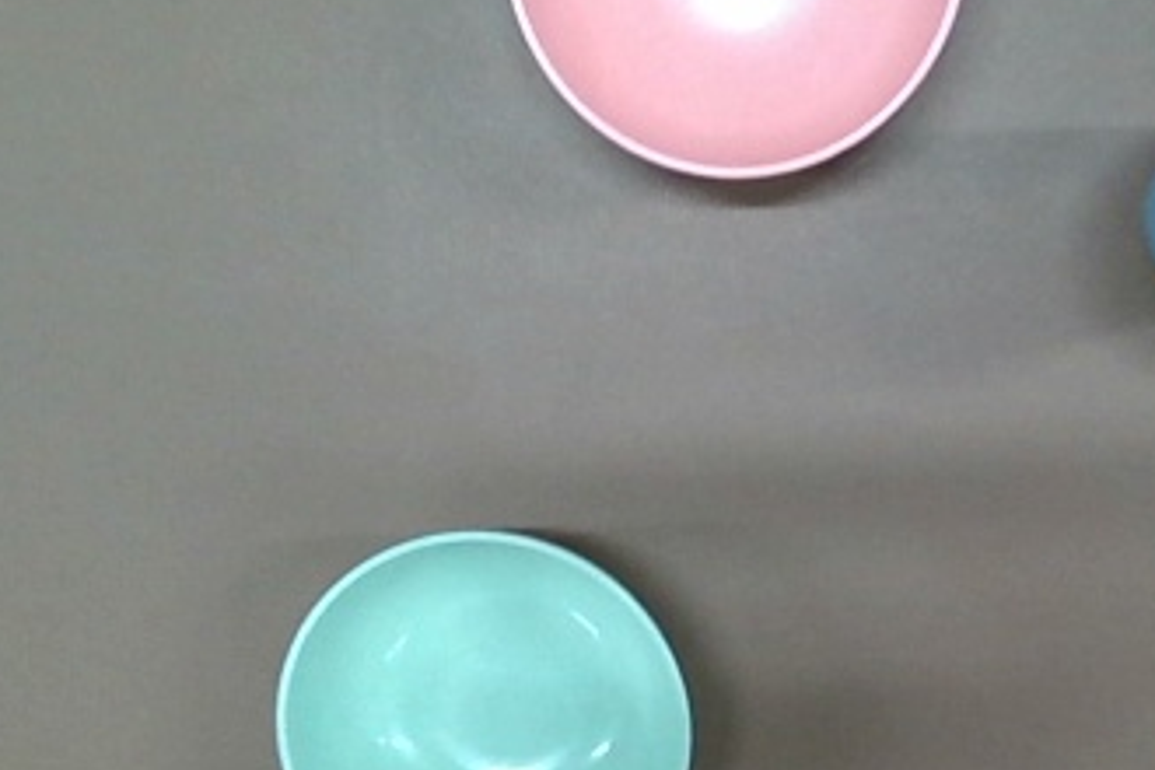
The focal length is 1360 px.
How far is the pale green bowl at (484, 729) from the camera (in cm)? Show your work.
Actual size ≈ 13.6 cm
Edges: (278, 729), (691, 729)
Size in the image = 691 - 278 = 413 px
Distance = focal length * actual size / size in the image = 1360 * 13.6 / 413 = 44.8 cm
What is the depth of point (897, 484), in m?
0.479
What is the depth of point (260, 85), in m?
0.449
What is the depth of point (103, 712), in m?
0.496
